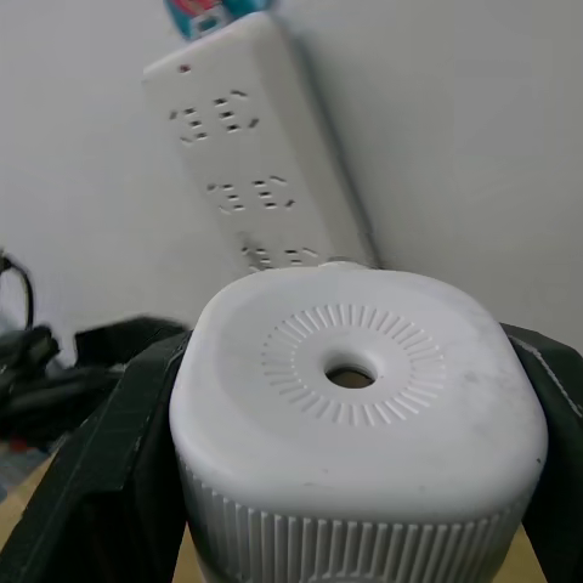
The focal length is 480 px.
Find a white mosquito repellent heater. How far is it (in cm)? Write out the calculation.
Position in the image: (360, 430)
Edge pixels: (171, 425), (544, 425)
Span in pixels = 544 - 171 = 373 px
Actual span ≈ 5.1 cm
Depth = focal length * actual span / span in pixels = 480 * 5.1 / 373 = 6.6 cm
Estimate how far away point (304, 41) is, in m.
0.22
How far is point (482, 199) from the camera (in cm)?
21.6
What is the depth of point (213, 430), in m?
0.06
